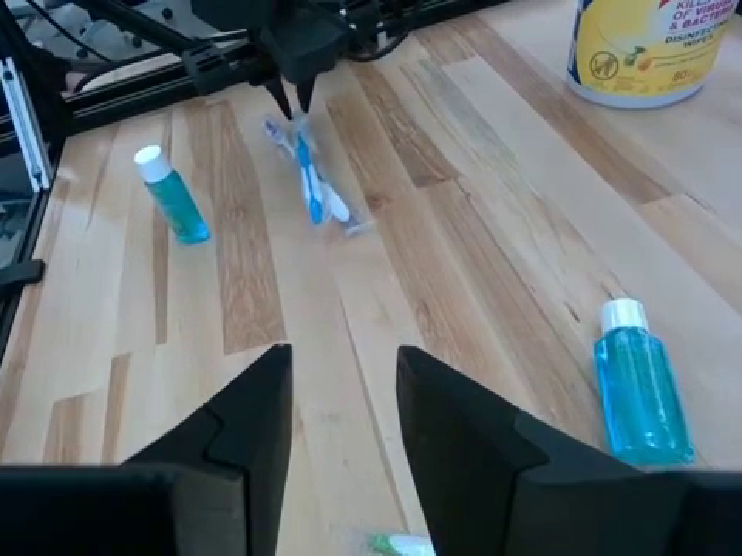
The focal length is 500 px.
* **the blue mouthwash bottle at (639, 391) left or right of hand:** Right
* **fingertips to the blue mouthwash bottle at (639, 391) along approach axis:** 123 mm
